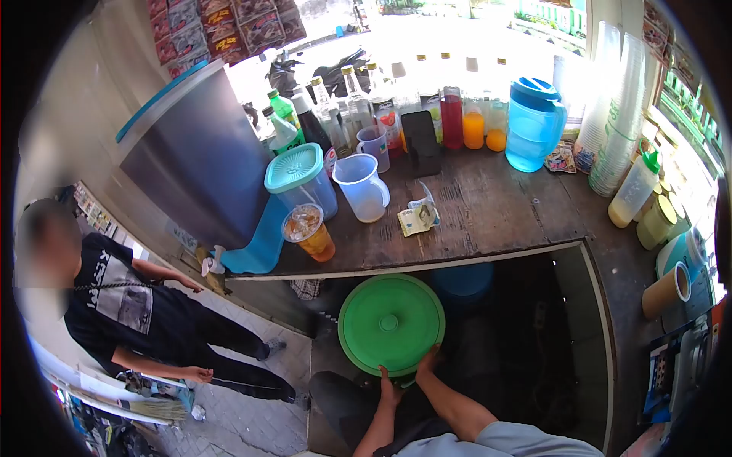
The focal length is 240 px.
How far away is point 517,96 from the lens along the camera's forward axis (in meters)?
0.386

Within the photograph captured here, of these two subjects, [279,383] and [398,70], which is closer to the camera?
[398,70]

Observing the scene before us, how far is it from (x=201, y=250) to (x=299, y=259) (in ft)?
1.030

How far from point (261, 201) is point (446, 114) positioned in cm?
51.2

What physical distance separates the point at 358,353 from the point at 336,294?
1.271 feet

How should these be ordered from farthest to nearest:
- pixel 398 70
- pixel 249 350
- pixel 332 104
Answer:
pixel 249 350
pixel 332 104
pixel 398 70

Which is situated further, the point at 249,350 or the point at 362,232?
the point at 249,350

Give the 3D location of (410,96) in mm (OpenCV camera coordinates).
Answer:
(92, -342, 522)

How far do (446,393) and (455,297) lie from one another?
379 millimetres

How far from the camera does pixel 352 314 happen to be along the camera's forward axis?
735 millimetres

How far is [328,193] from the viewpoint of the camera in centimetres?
53.9

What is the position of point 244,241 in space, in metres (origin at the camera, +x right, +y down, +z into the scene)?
(-0.274, 0.022, 0.442)

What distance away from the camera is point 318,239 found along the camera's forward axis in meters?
0.449

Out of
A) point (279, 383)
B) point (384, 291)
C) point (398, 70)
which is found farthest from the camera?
point (279, 383)

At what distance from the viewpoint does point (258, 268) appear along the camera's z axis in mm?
517

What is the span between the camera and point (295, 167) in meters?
0.485

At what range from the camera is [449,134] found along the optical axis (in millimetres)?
589

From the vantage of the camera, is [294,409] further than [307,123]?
Yes

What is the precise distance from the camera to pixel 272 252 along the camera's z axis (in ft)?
1.734

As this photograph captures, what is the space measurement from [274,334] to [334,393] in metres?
0.887

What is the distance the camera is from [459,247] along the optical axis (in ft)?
1.475

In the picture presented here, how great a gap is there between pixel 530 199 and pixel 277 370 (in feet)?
5.077

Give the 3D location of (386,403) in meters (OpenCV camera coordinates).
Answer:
(0.032, 0.449, 0.492)
